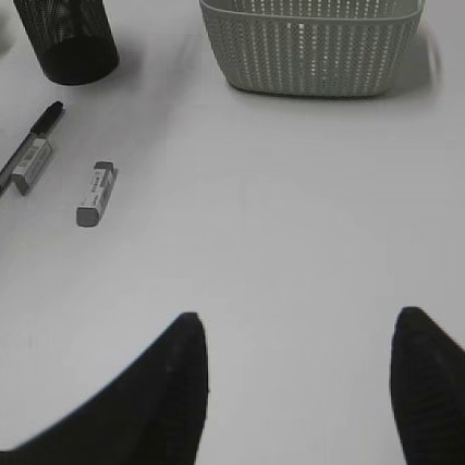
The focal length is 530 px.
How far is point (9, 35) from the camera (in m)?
0.57
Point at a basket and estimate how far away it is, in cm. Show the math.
Location: (302, 48)
Edge pixels: (212, 48), (406, 48)
Size in the image = 406 - 212 = 194 px
True size: about 17.1 cm
Distance = focal length * true size / size in the image = 530 * 17.1 / 194 = 46.7 cm
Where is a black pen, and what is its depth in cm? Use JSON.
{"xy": [43, 125], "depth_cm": 47.2}
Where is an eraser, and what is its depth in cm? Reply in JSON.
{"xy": [92, 209], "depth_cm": 40.2}
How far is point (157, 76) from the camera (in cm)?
52.9
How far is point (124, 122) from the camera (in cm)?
48.6
